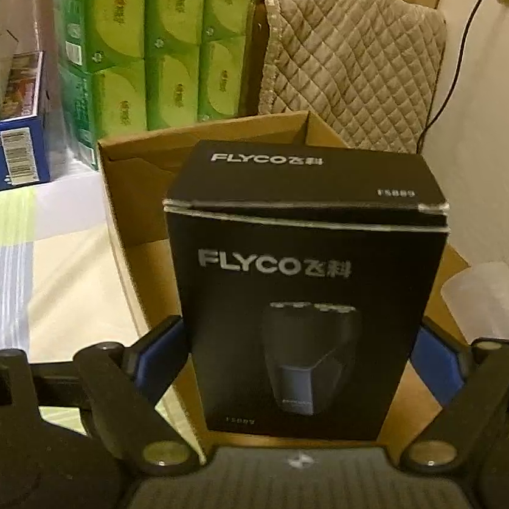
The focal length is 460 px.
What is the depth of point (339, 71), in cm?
75.9
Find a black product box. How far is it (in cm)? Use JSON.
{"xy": [307, 255], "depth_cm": 10.6}
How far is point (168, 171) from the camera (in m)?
0.41
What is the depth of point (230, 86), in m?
0.64
